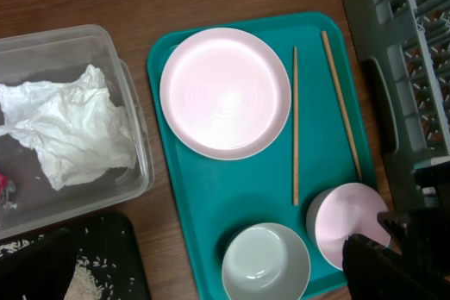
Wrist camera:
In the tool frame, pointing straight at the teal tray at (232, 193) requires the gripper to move down.
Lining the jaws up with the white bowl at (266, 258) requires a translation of 80 millimetres to the right and 249 millimetres down.
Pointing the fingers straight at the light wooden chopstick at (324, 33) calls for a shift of 180 millimetres to the right and 38 millimetres up.
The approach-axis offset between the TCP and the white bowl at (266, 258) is 219 millimetres.
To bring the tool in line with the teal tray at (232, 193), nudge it right.
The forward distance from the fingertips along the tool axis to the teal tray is 263 millimetres.
